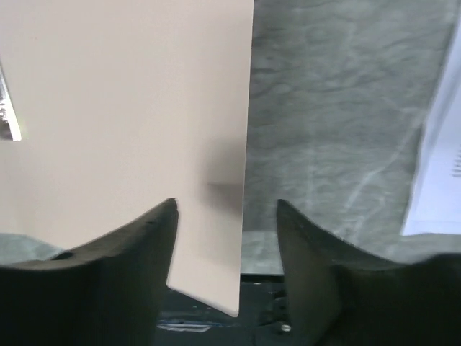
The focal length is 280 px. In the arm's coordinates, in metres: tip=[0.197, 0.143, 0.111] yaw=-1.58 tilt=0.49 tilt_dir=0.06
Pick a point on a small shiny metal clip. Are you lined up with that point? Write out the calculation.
Small shiny metal clip: at (10, 131)
Spot straight below the gripper: (235, 148)
Offset right in the picture ≈ -0.196 m
Offset up in the picture ≈ 0.014 m
Picture right, in the arm's axes = (cos(yaw), sin(yaw)) = (cos(-1.58), sin(-1.58)) = (-0.009, -1.000)
Picture up, in the arm's axes = (-sin(yaw), cos(yaw)) = (1.000, -0.009)
Move = offset right × picture right + offset up × picture up = -0.196 × (-0.009, -1.000) + 0.014 × (1.000, -0.009) = (0.016, 0.196) m
Goal = tip + move = (0.197, 0.143) + (0.016, 0.196) = (0.213, 0.339) m
Length of the move = √(0.016² + 0.196²) = 0.197 m
Lined up (within 0.02 m)? 0.197 ≥ 0.02, so no
